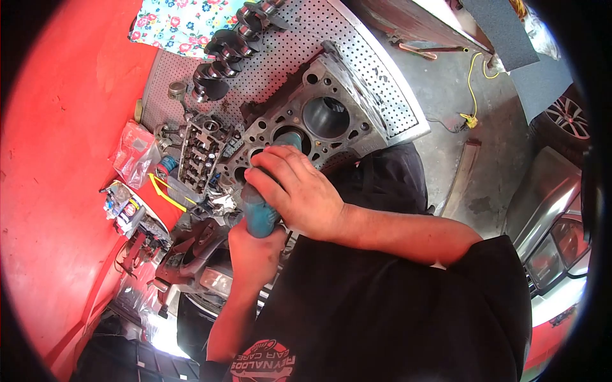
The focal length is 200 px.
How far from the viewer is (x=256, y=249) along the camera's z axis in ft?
0.78

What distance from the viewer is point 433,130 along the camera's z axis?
3.188 feet

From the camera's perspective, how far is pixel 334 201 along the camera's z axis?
0.26m

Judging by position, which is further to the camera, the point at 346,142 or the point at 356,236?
the point at 346,142

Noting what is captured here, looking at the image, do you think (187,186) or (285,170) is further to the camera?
(187,186)

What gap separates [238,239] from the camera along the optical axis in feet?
0.81

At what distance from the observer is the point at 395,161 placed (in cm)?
46.3

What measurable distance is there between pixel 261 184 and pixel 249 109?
0.46 m

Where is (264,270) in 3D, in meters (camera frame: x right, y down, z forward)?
(-0.044, 0.093, 0.238)

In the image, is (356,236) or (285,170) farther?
(356,236)

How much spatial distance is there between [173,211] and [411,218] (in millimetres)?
1264

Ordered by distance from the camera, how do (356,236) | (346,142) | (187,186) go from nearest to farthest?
(356,236), (346,142), (187,186)

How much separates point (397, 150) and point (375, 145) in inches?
11.40

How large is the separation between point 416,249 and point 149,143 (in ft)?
3.55

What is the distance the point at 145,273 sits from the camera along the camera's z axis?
15.326ft

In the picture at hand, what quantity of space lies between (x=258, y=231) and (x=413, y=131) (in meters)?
0.50

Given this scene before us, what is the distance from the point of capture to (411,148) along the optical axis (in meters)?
0.52

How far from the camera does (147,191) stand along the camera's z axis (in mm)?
855

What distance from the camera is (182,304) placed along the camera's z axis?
5.469ft

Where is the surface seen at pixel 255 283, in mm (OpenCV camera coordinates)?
(-58, 112, 236)

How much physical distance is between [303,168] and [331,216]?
71 mm

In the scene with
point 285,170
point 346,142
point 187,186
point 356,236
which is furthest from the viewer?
point 187,186

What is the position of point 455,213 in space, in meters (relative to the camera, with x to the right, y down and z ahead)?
(1.383, 0.139, 1.324)
